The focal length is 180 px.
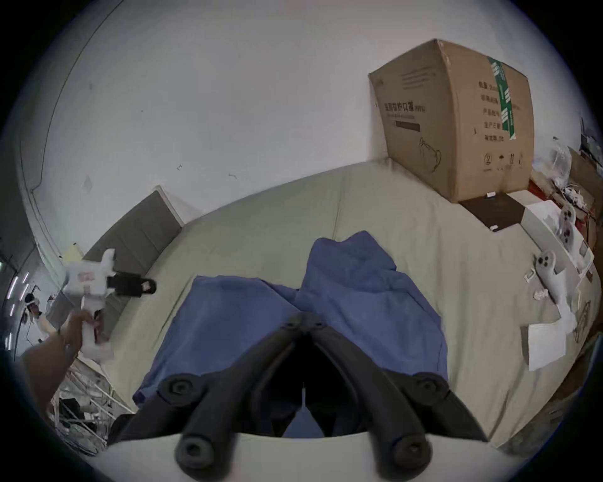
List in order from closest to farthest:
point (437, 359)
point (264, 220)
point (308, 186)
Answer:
point (437, 359), point (264, 220), point (308, 186)

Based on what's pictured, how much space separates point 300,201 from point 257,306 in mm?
477

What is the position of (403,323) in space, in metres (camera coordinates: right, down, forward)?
(0.164, 0.132, 0.238)

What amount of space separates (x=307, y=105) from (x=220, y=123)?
48.8cm

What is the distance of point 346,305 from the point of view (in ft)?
0.980

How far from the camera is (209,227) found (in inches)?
35.17

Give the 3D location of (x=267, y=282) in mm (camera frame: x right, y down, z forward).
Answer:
(-81, 99, 412)

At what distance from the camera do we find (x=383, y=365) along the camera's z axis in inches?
7.82

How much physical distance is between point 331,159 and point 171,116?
3.397 feet

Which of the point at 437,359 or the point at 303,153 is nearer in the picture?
the point at 437,359

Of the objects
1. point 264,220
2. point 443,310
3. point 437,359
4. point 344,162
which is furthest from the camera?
point 344,162

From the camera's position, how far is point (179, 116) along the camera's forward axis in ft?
2.401

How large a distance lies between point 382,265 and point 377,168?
63.3 cm

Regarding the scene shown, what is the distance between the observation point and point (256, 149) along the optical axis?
2.955ft

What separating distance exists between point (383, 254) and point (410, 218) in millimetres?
166

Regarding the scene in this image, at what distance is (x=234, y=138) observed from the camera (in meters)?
0.855

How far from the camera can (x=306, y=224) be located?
22.46 inches

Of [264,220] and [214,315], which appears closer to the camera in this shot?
[214,315]

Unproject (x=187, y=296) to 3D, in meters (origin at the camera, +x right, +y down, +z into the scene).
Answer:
(-0.361, 0.175, 0.473)

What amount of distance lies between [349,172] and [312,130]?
30.6 centimetres

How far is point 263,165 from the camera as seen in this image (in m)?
0.961

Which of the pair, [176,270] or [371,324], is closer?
[371,324]

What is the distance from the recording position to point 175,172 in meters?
0.959
